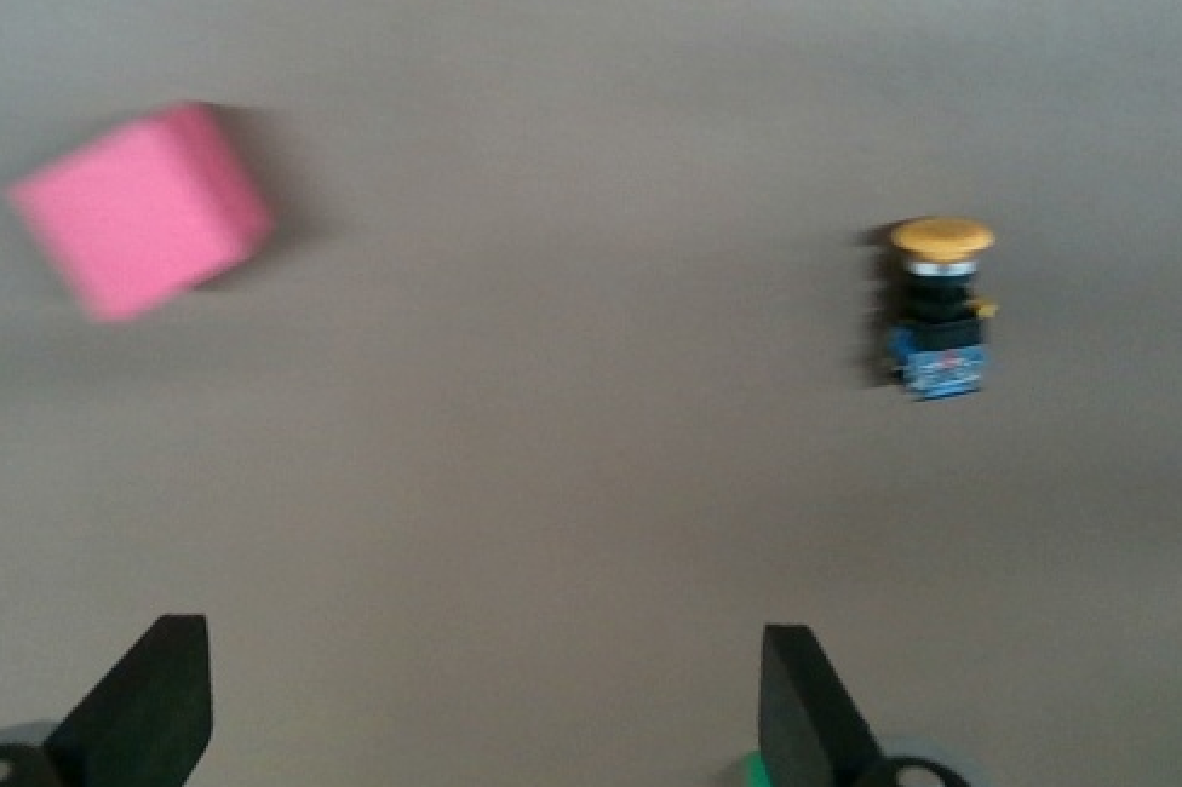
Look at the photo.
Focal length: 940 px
**Question:** Not the length, the width: how wide is the pink cube seen at (146, 211)? A rough figure will do.
**Answer:** 3 in

**Question:** Work out how far the pink cube seen at (146, 211) is from the camera's viewpoint. A rough figure will do.
**Answer:** 14 in

